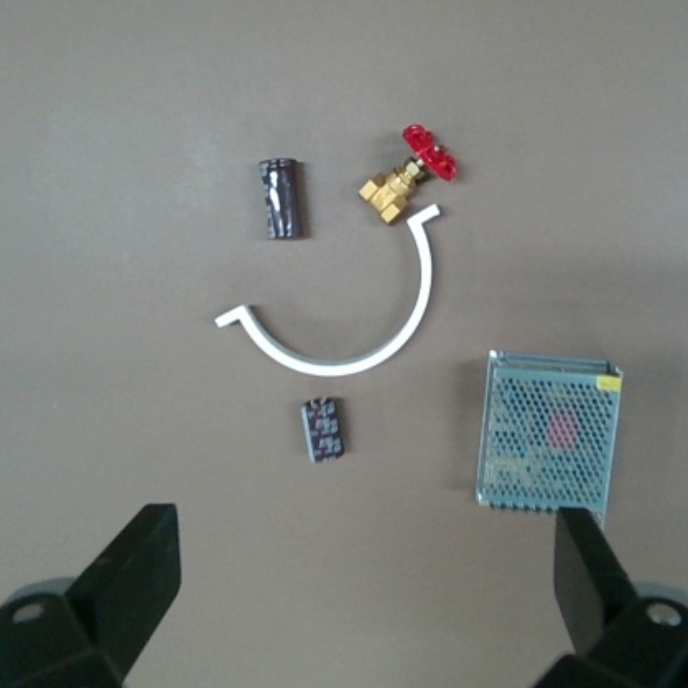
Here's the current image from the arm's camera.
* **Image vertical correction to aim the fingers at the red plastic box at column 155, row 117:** no red plastic box in view
* **capacitor in view:** yes
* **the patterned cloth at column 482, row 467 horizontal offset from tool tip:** patterned cloth not found
